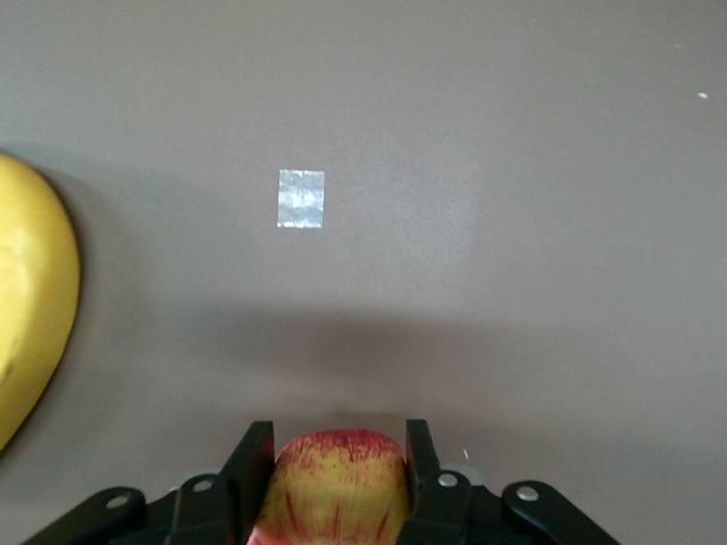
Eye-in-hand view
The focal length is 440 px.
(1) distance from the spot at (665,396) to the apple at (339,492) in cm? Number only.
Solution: 19.4
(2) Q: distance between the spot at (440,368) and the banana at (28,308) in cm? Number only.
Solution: 20.4
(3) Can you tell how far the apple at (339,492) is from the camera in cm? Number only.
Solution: 13.1
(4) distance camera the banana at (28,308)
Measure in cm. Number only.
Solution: 20.8
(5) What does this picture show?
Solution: A black gripper with a red and yellow apple between its fingers over a plain grey surface, with part of a yellow banana at the left edge and a small shiny silver square near the middle.
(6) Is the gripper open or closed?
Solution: The gripper is partly open, with its fingers apart on either side of an object.
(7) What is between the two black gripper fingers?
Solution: A red and yellow apple
